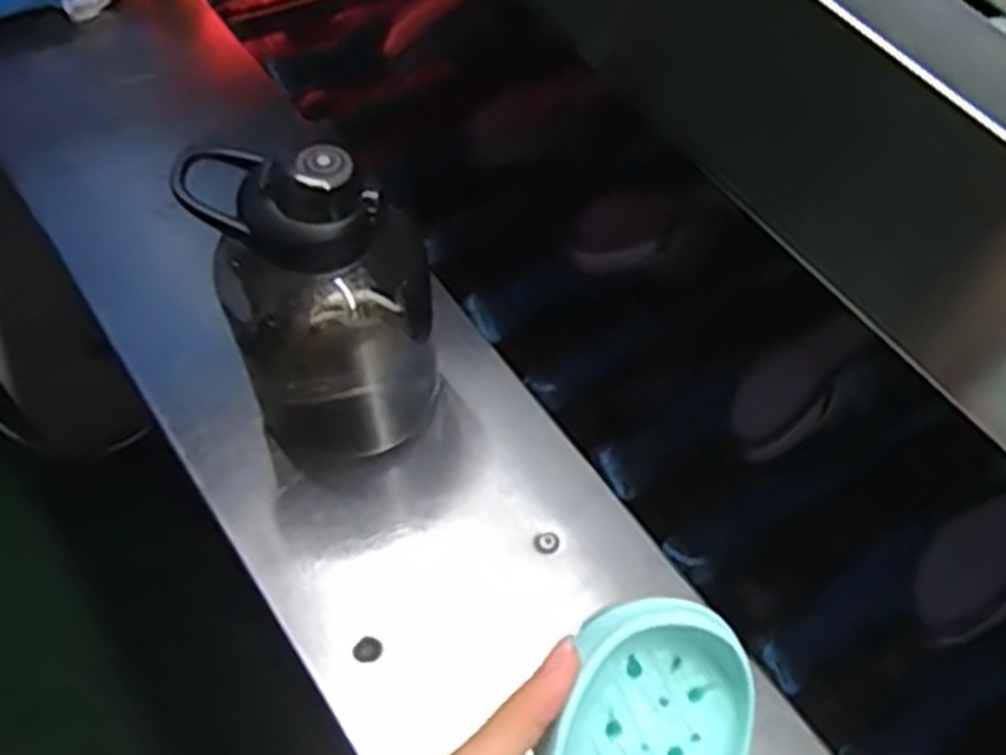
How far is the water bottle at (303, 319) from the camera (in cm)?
59.4
